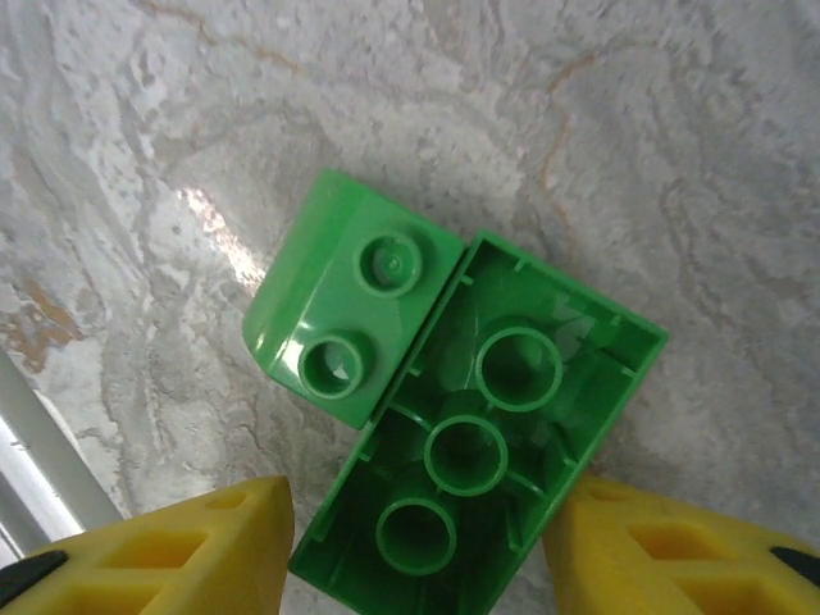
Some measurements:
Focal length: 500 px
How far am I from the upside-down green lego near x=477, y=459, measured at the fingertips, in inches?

Roughly 0.5 in.

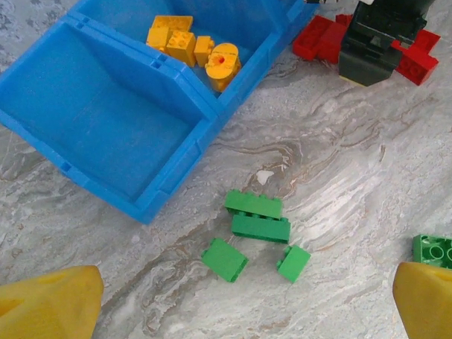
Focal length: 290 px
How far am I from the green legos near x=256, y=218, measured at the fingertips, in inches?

Roughly 9.0 in.

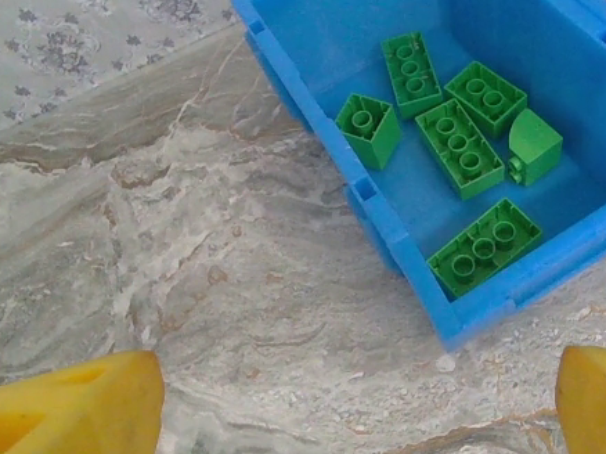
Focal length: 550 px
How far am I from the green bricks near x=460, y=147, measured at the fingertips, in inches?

Roughly 11.3 in.

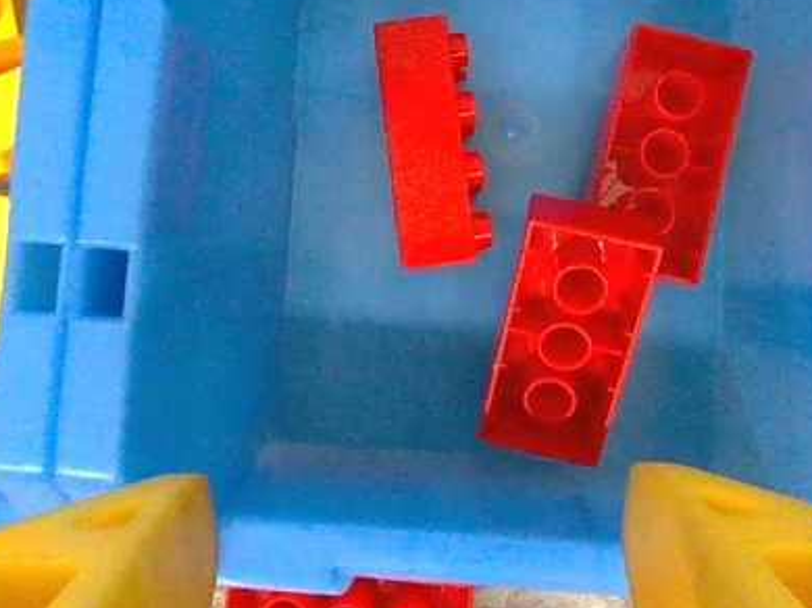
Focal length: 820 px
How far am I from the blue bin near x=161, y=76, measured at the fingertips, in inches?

Roughly 3.2 in.

